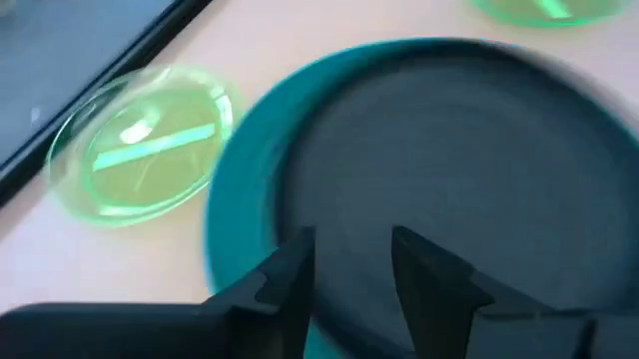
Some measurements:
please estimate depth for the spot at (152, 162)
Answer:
25.5 centimetres
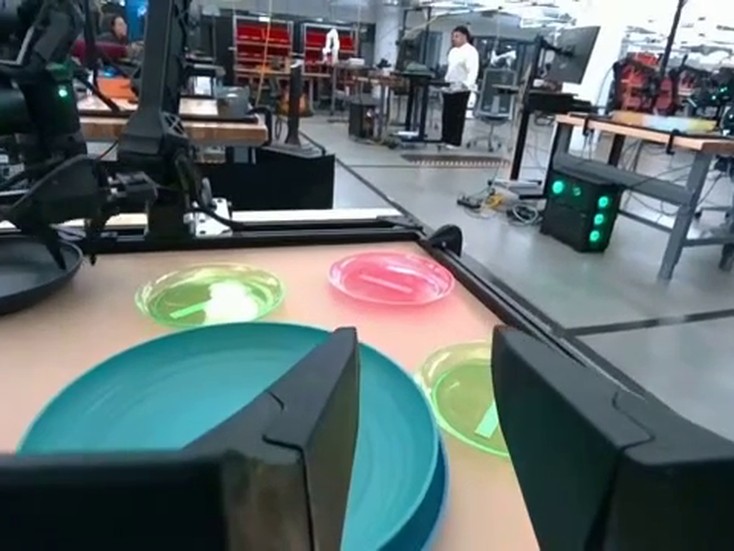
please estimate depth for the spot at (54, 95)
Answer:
46.6 centimetres
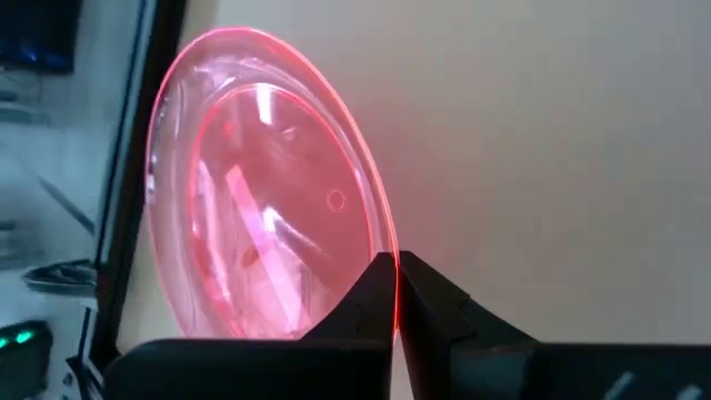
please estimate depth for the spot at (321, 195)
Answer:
13.9 centimetres
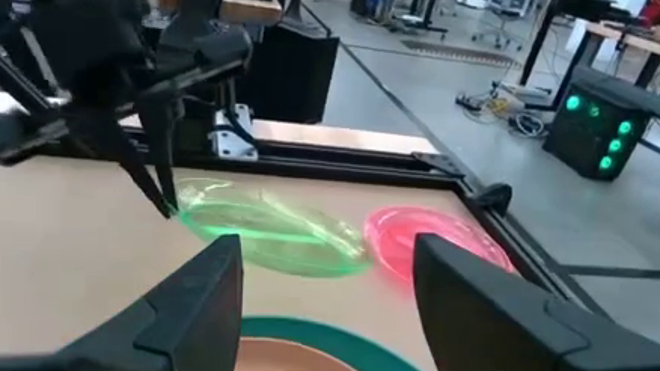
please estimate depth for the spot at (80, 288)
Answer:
38.5 centimetres
